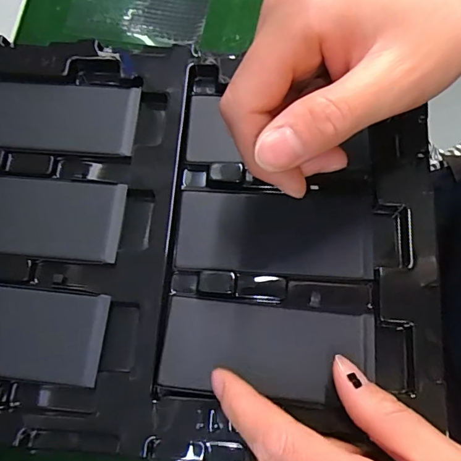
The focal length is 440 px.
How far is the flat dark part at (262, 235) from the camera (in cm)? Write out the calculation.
Opposite edges: (178, 226), (372, 237)
Actual size ≈ 10.0 cm
Size in the image = √((372 - 178)² + (237 - 226)²) = 194 px
Depth = focal length × actual size / size in the image = 440 × 10.0 / 194 = 22.7 cm
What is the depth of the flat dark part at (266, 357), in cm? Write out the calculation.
Opposite edges: (164, 342), (374, 362)
Actual size ≈ 10.0 cm
Size in the image = √((374 - 164)² + (362 - 342)²) = 211 px
Depth = focal length × actual size / size in the image = 440 × 10.0 / 211 = 20.9 cm
